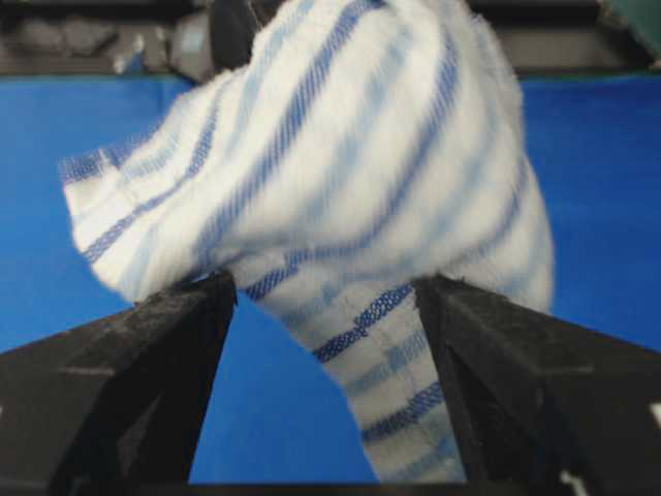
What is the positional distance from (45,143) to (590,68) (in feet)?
1.805

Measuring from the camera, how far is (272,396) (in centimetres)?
39.3

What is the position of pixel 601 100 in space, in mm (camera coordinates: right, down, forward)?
(270, -155, 659)

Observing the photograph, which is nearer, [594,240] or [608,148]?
[594,240]

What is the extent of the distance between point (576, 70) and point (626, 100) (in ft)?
0.238

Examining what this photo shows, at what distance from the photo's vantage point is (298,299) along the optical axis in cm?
14.2

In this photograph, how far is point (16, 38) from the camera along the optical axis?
0.707 m

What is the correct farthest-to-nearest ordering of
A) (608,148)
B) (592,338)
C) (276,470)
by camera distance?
(608,148) → (276,470) → (592,338)

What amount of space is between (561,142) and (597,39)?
0.241 m

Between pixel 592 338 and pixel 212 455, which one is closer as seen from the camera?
pixel 592 338

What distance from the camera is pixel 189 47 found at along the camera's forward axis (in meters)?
0.677

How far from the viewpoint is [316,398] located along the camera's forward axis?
0.392 m

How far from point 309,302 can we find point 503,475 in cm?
5.1

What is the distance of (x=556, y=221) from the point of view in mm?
526

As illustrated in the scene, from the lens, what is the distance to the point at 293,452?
1.203 ft

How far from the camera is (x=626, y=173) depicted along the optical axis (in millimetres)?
575

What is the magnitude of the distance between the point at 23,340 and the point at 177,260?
34.0 centimetres

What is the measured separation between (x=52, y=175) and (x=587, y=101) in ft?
1.631

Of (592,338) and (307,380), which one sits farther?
(307,380)

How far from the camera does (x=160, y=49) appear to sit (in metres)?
0.691

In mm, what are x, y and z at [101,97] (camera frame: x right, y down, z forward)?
(-210, -150, 626)

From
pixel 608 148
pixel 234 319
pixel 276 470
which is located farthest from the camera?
pixel 608 148

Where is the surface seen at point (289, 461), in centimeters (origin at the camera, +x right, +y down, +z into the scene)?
(-2.0, 10.9, 36.2)
